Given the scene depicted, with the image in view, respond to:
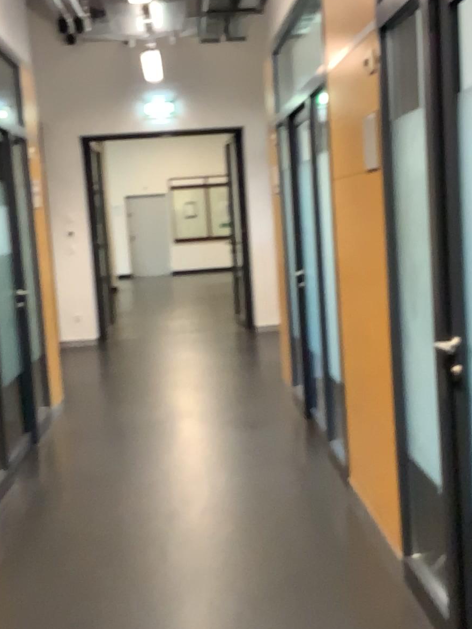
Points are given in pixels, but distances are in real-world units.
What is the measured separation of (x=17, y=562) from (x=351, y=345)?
170 centimetres

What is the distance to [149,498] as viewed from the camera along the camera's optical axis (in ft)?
14.5

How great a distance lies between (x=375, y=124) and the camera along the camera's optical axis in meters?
3.16

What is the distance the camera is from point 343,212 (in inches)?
134

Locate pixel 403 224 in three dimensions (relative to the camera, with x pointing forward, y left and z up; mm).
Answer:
(3017, -588, 315)

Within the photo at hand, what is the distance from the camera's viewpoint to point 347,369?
3.60 metres

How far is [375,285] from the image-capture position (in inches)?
131

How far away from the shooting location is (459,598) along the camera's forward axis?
8.76 feet

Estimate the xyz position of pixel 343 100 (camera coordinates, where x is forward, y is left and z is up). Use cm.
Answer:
(330, -41, 82)

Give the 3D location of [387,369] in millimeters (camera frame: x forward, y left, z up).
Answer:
(3414, -600, -217)

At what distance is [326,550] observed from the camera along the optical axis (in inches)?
143

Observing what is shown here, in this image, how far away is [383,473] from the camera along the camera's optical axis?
3551 mm

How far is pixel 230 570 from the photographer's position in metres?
3.50
